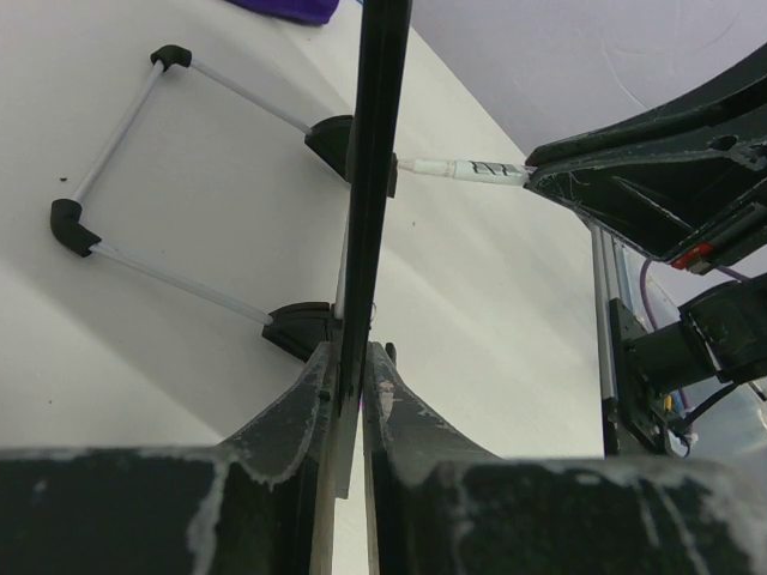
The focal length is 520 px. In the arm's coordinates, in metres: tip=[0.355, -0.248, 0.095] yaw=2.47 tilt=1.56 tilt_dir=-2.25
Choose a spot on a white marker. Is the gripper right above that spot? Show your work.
White marker: at (488, 173)
Going straight down, the gripper lands at: (212, 451)
Gap right in the image ≈ 0.080 m
Gap up in the image ≈ 0.130 m
Image right, in the arm's axes = (cos(yaw), sin(yaw)) = (cos(2.47), sin(2.47)) = (-0.783, 0.622)
Image up, in the arm's axes = (-sin(yaw), cos(yaw)) = (-0.622, -0.783)
Move = gap right · image right + gap up · image up = 0.080 · (-0.783, 0.622) + 0.130 · (-0.622, -0.783) = (-0.144, -0.052) m
Target = tip + move = (0.355, -0.248) + (-0.144, -0.052) = (0.211, -0.300) m
Length of the move = √((-0.144)² + (-0.052)²) = 0.153 m
Lined up (within 0.02 m)? 0.153 ≥ 0.02, so no
